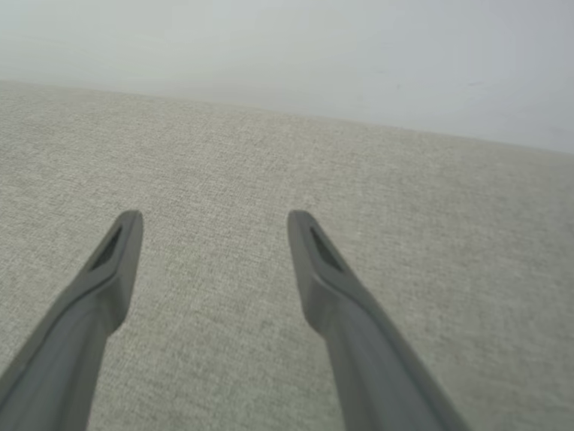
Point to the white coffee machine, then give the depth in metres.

I can't answer that: there isn't a white coffee machine in the photo.

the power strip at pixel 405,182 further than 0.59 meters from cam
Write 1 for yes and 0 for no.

This photo doesn't show any power strip.

